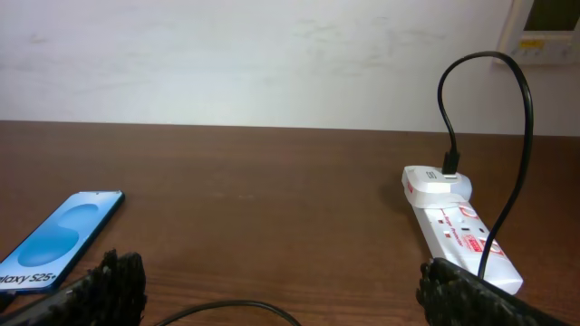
Tell me whether the phone is left or right of the end effector.
=> left
Distance from the jaw tips to the phone along the approach axis in cm?
=> about 15.4 cm
